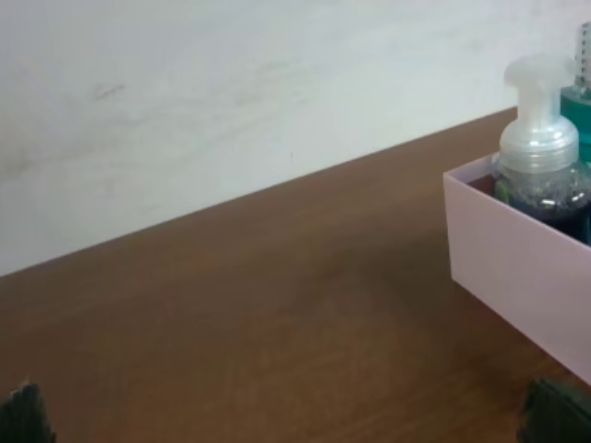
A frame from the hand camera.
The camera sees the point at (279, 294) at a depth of 43.0 centimetres.
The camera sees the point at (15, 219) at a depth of 57.6 centimetres.
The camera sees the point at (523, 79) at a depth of 27.9 centimetres.
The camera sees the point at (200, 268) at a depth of 50.3 centimetres.
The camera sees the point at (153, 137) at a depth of 58.0 centimetres.
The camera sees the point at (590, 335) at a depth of 26.7 centimetres.
